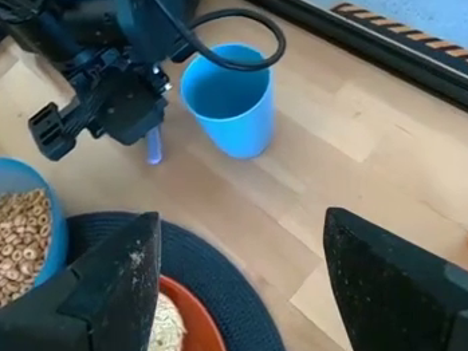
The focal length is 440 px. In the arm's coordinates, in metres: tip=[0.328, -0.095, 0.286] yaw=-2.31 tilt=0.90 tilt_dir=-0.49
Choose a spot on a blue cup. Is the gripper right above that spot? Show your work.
Blue cup: at (227, 95)
Spot straight below the gripper: (314, 350)
Offset right in the image ≈ -0.050 m
Offset up in the image ≈ 0.225 m
Image right, in the arm's axes = (cos(yaw), sin(yaw)) = (cos(-2.31), sin(-2.31)) = (-0.674, -0.739)
Image up, in the arm's axes = (-sin(yaw), cos(yaw)) = (0.739, -0.674)
Move = offset right × image right + offset up × image up = -0.050 × (-0.674, -0.739) + 0.225 × (0.739, -0.674) = (0.200, -0.115) m
Goal = tip + move = (0.328, -0.095) + (0.200, -0.115) = (0.528, -0.210) m
Length of the move = √(0.200² + (-0.115)²) = 0.231 m
Lined up (within 0.02 m)? 0.231 ≥ 0.02, so no
